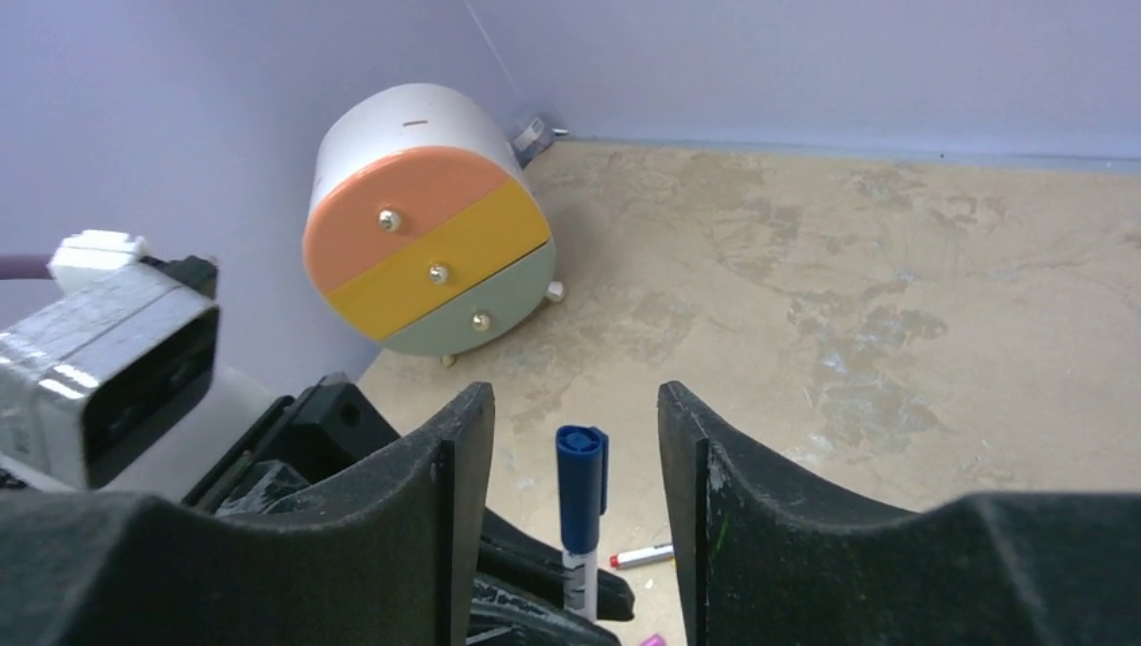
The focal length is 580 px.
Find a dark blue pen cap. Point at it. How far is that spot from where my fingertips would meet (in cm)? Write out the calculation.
Where the fingertips would meet: pixel (575, 393), depth: about 15.0 cm
Dark blue pen cap: pixel (580, 443), depth: about 14.1 cm
Forward = object depth - fingertip depth = 14.1 - 15.0 = -0.9 cm
Right of the fingertips: about 0.1 cm
Down from the fingertips: about 1.1 cm
Straight-line distance = sqrt(forward^2 + right^2 + down^2) = sqrt((-0.9)^2 + 0.1^2 + 1.1^2) = 1.4 cm
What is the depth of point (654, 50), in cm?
67.7
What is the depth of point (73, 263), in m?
0.146
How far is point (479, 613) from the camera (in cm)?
17.0
